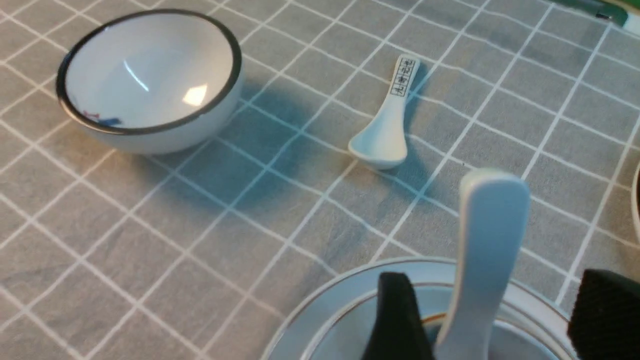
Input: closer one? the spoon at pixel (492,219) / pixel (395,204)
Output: The spoon at pixel (492,219) is the nearer one.
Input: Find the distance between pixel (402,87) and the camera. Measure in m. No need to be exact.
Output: Maybe 0.33 m.
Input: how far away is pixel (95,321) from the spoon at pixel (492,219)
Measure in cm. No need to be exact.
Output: approx 22 cm
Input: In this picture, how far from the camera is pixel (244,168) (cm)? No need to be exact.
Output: Depth: 30 cm.
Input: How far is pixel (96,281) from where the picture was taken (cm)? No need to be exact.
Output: Somewhere near 26 cm.
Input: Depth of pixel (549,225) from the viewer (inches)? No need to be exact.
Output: Its depth is about 11 in.
